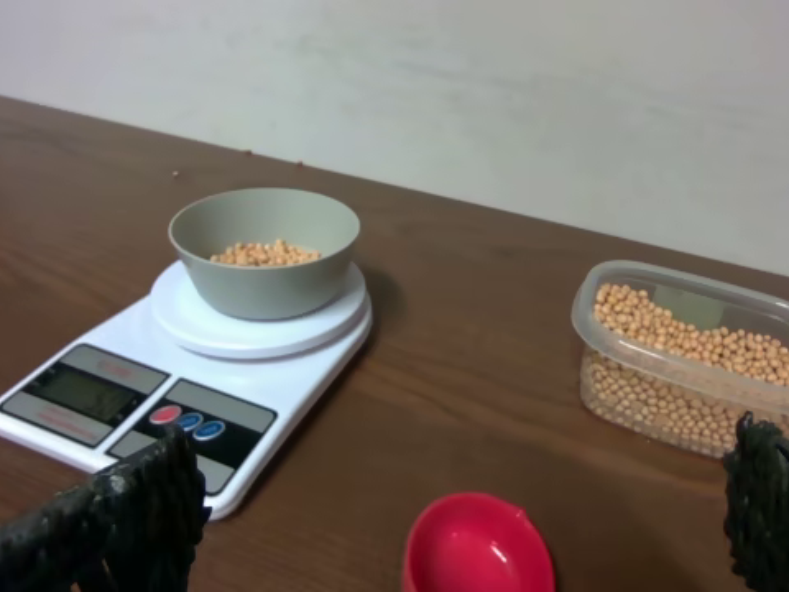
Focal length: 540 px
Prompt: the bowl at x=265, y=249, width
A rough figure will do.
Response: About 98 mm

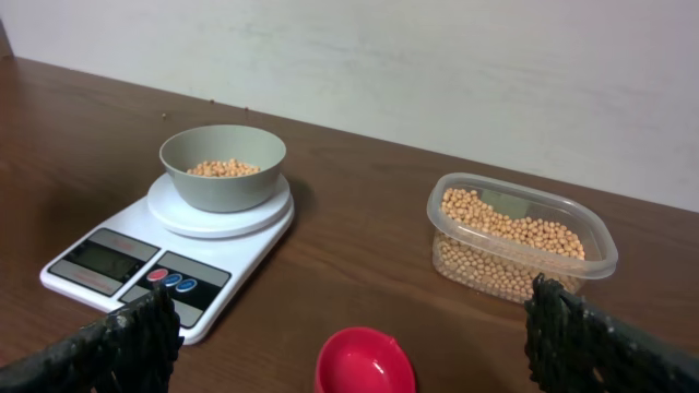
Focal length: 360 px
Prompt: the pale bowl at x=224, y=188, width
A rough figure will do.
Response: About 97 mm

